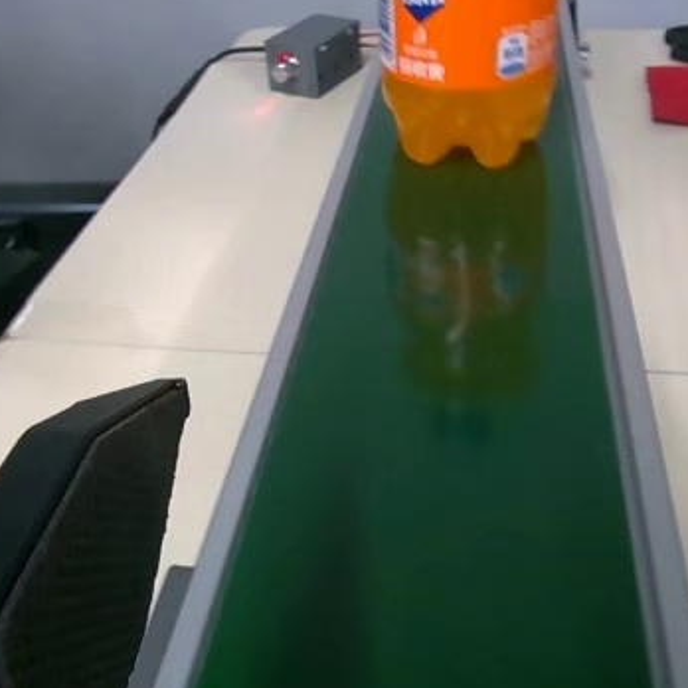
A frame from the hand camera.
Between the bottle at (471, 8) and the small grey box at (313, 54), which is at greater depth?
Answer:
The small grey box
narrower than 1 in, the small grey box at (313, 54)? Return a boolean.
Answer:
False
